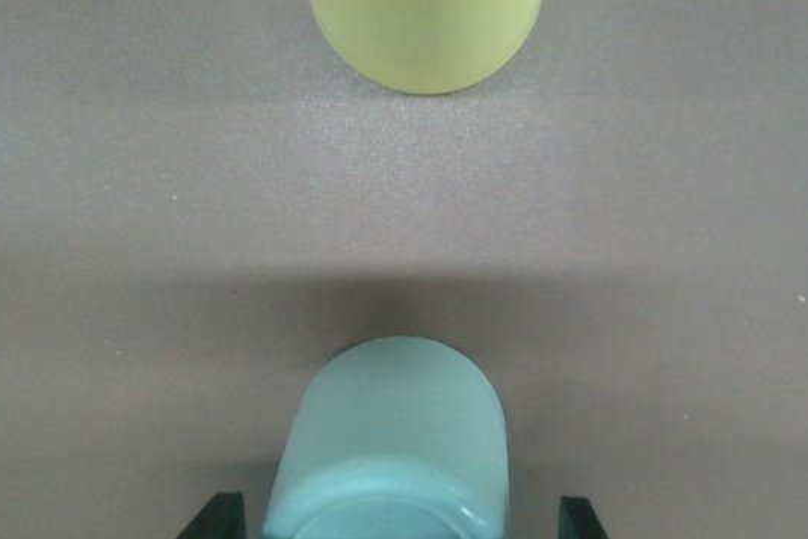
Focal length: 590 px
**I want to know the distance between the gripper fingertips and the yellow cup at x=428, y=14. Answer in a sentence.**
From the end effector fingertips to the yellow cup at x=428, y=14 it is 12.9 centimetres.

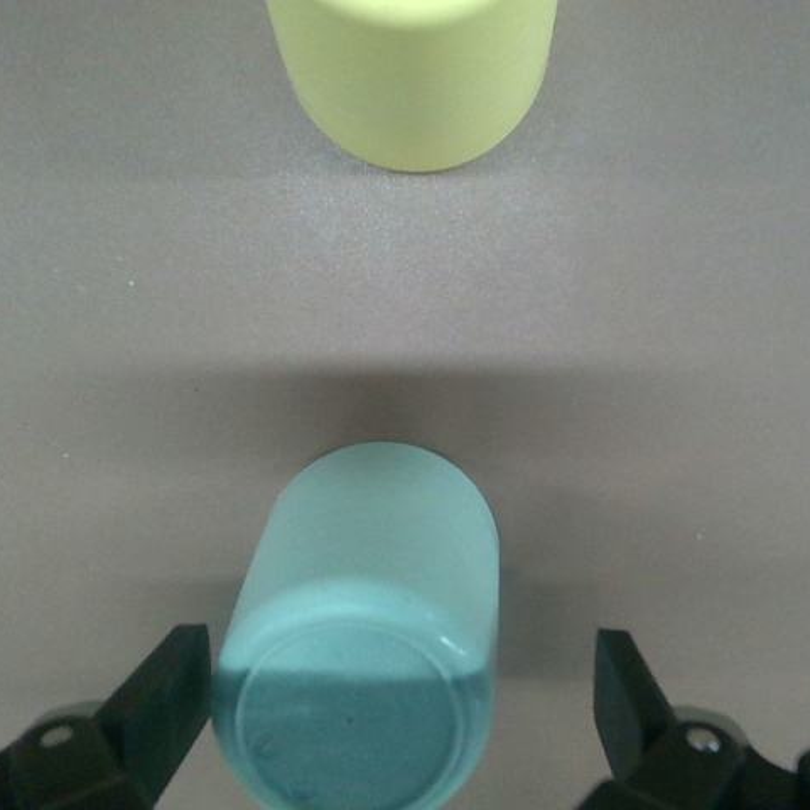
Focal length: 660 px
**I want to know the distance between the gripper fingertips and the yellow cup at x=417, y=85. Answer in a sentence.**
From the end effector fingertips to the yellow cup at x=417, y=85 it is 12.9 centimetres.

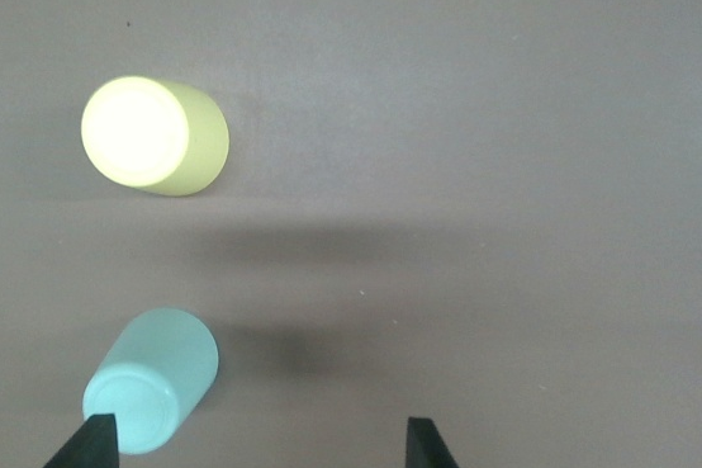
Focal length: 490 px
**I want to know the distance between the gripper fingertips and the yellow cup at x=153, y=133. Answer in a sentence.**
From the end effector fingertips to the yellow cup at x=153, y=133 it is 16.3 centimetres.

